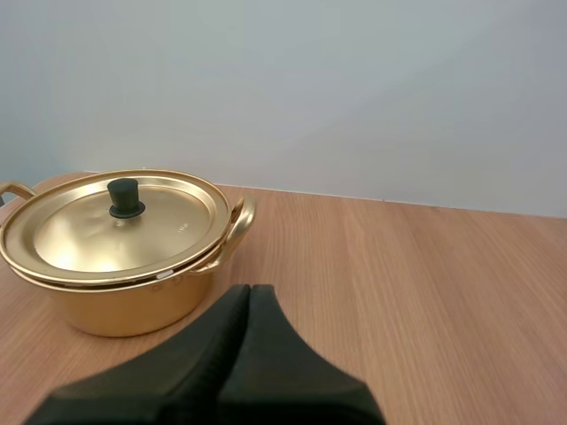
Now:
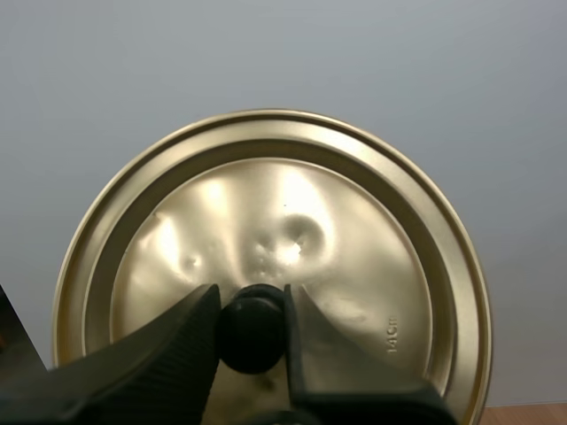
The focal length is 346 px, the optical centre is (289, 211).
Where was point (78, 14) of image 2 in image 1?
out of view
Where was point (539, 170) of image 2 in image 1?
out of view
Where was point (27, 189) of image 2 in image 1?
out of view
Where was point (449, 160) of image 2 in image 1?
out of view
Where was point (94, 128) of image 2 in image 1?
out of view
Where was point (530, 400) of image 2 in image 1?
[507, 208]
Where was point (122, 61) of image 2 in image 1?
out of view
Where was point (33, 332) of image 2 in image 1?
out of view
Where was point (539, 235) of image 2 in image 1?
out of view
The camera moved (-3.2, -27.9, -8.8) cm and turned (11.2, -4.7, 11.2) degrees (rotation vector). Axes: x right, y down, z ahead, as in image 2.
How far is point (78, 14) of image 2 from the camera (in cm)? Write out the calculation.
In image 1: out of view, so can't triangulate
Depth by eye: about 35.6 cm
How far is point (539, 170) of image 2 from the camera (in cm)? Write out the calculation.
In image 1: out of view, so can't triangulate
Depth by eye: about 42.3 cm
